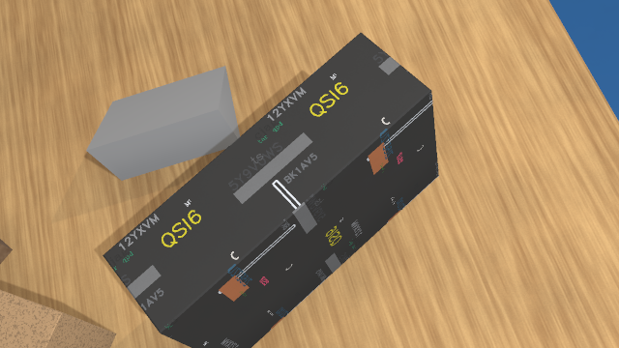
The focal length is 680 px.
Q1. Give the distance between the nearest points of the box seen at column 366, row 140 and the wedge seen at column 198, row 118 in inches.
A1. 2.4

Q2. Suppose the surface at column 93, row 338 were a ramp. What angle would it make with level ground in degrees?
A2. 90

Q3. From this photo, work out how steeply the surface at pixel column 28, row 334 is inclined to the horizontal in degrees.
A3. 0

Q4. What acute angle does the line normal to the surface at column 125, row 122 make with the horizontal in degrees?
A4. 53

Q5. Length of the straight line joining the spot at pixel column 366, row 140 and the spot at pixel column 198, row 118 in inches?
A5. 5.4

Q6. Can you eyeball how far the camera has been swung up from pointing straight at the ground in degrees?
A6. 26

